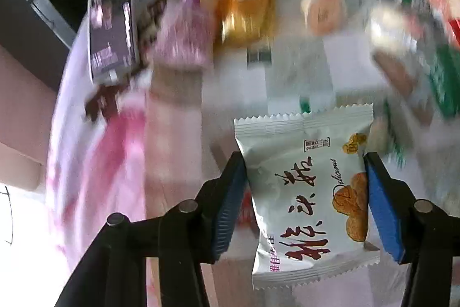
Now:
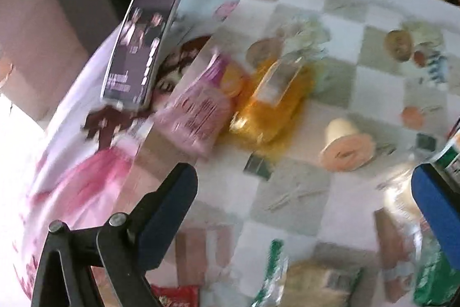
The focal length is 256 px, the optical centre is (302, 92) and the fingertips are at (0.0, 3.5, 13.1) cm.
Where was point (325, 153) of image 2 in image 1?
[308, 20]
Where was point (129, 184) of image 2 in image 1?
[151, 120]
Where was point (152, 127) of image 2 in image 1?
[153, 65]
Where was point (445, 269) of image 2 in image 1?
[453, 78]
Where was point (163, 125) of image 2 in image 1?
[163, 55]
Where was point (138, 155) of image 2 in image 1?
[150, 93]
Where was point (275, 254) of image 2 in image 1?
[308, 110]
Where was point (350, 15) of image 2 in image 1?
out of view
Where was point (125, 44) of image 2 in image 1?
[98, 26]
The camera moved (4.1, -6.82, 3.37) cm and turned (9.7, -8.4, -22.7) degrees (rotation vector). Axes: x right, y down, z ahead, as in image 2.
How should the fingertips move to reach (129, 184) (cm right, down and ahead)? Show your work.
Same point in image 1: (151, 120)
Lens distortion: too large to triangulate
Depth ≈ 16.5 cm
Right of the camera ≈ -14.3 cm
Down from the camera ≈ 7.6 cm
From the fingertips = (right, down, depth) − fingertips = (-14.3, 7.6, 16.5) − (0.0, 3.5, 13.1) = (-14.3, 4.1, 3.4) cm
Would closing now pinch that exact spot? no
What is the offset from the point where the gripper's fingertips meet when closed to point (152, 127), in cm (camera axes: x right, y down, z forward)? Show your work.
Same point in image 1: (153, 65)
Lens distortion: too large to triangulate
Depth ≈ 19.8 cm
Right of the camera ≈ -13.4 cm
Down from the camera ≈ 3.1 cm
From the fingertips = (right, down, depth) − fingertips = (-13.4, 3.1, 19.8) − (0.0, 3.5, 13.1) = (-13.4, -0.4, 6.7) cm
Would closing now pinch that exact spot? no
